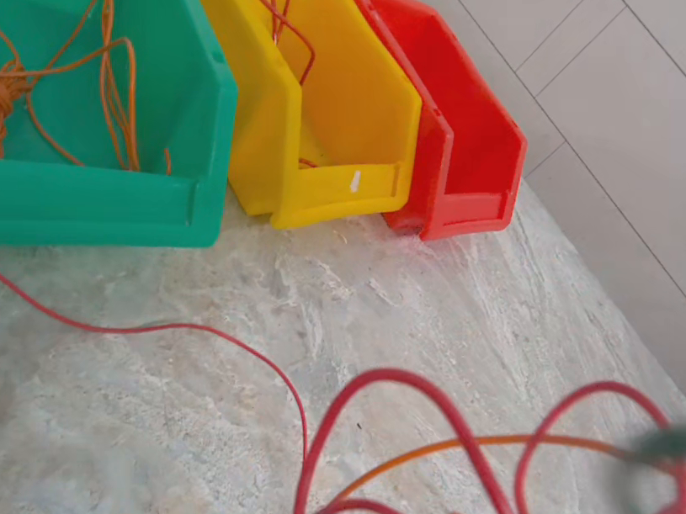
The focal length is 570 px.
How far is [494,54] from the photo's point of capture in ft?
2.17

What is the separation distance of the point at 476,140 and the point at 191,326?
287 millimetres

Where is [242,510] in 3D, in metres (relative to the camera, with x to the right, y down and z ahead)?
(-0.041, 0.097, 0.227)

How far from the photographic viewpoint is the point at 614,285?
627 mm

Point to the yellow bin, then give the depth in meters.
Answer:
[352, 187], 0.332 meters

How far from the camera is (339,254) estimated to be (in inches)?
13.88

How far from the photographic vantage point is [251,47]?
281 mm

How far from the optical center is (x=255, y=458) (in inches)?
9.55

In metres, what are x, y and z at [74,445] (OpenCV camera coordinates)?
(-0.097, 0.064, 0.204)

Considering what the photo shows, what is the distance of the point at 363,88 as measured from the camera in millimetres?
370

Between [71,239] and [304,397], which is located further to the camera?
[304,397]

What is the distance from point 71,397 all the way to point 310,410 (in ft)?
0.35

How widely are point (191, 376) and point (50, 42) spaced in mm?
184

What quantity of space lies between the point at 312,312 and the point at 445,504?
0.12 meters

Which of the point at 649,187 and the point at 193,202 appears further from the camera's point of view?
the point at 649,187

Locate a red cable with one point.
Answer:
[278,12]

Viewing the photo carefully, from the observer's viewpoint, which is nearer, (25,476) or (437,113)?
(25,476)

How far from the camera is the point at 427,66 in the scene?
47.4 cm

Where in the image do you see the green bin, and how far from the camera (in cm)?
(54, 205), 21.1 cm

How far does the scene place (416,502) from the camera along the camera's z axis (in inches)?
11.10
